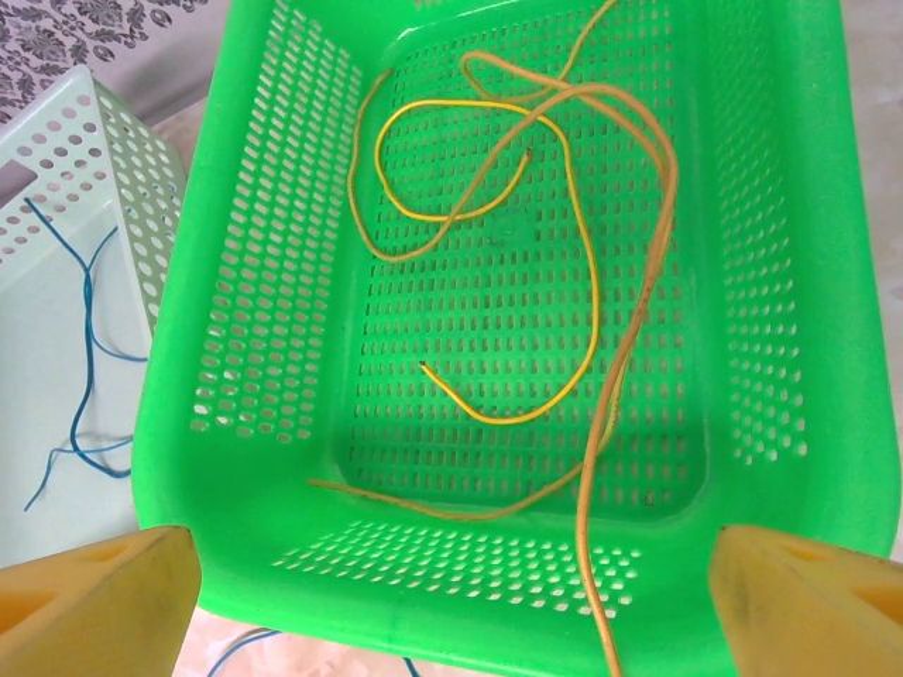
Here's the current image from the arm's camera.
1. Moving the white basket seen at 123,182 away from the photo's centre by pushing: which side is the pusher on, right or left?
(A) right (B) left
(A)
2. If the camera pans left, will the white basket seen at 123,182 drift toward the middle of the frame?
(A) yes (B) no
(A)
